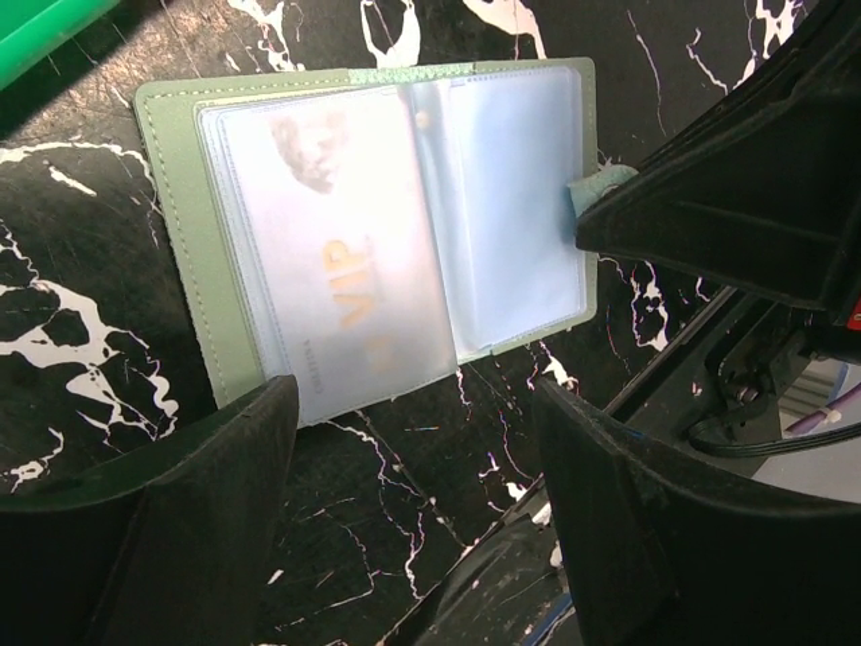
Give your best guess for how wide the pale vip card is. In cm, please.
5.6
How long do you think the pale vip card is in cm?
9.5
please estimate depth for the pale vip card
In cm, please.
15.2
